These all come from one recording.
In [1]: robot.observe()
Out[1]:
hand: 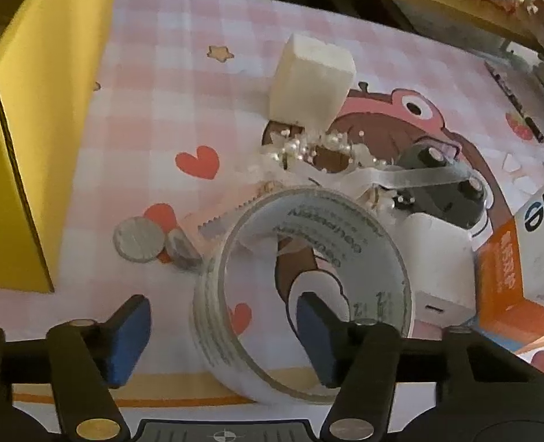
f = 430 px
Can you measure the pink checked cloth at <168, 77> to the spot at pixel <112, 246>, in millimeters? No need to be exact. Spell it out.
One hundred thirty-three millimetres.
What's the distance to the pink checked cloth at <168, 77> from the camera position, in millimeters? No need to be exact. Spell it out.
Two hundred seventy-one millimetres.
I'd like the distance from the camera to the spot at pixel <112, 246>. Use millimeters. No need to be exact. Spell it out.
One hundred ninety-four millimetres.
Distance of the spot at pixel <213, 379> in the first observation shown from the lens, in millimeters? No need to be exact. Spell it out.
One hundred seventy-five millimetres.
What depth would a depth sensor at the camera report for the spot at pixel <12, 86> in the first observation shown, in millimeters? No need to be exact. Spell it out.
Ninety-three millimetres.
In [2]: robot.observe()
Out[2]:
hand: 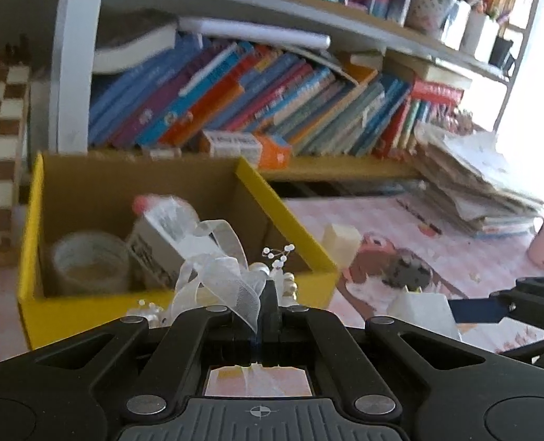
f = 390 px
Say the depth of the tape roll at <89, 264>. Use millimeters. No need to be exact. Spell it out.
Three hundred ninety-four millimetres.
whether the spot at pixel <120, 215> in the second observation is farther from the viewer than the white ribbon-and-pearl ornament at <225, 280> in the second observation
Yes.
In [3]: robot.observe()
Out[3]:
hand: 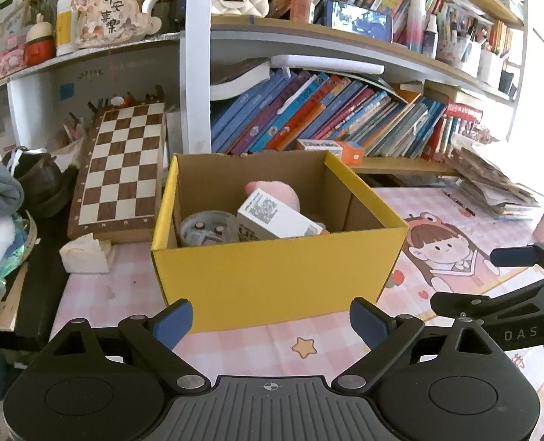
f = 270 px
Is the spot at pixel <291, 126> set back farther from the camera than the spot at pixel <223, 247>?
Yes.
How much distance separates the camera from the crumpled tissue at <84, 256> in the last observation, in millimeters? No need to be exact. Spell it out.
Three hundred five millimetres.
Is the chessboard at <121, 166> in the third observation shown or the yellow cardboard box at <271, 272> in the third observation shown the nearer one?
The yellow cardboard box.
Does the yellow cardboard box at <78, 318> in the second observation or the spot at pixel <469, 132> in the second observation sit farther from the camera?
The spot at pixel <469, 132> in the second observation.
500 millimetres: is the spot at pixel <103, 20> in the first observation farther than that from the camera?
No.
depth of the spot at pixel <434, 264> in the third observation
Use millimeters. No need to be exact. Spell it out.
Three hundred eighty-five millimetres.
